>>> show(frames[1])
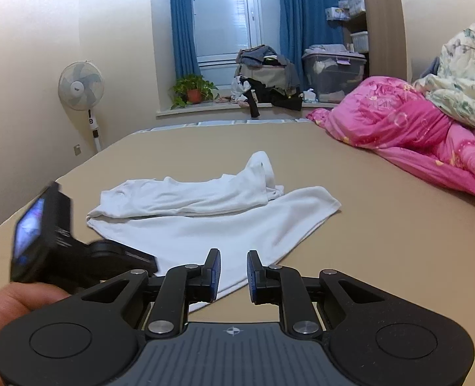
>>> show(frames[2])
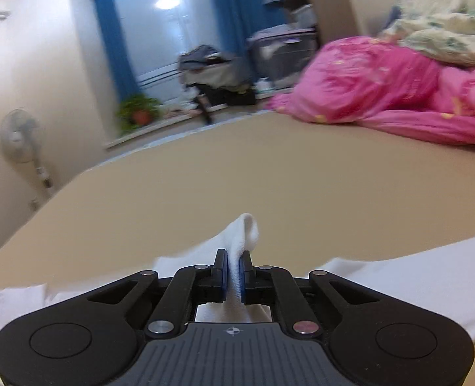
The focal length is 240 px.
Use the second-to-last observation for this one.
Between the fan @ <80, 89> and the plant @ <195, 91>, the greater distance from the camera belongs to the plant.
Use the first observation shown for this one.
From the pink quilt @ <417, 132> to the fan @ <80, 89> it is 2.3 m.
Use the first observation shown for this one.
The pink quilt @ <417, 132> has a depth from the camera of 0.7 m.
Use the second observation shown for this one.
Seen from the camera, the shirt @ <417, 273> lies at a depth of 0.2 m.
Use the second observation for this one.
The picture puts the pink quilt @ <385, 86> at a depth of 0.6 m.
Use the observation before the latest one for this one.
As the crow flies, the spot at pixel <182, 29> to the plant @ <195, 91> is 0.8 m.
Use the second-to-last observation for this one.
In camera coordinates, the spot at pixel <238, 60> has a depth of 2.2 m.
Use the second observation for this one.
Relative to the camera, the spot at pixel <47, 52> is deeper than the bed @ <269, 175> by 0.8 m.
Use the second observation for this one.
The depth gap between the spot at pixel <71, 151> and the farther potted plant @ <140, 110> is 0.3 m.
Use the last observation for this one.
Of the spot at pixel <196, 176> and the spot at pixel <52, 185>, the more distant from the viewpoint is the spot at pixel <52, 185>.
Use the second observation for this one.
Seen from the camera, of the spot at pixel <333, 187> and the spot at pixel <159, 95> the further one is the spot at pixel <159, 95>.
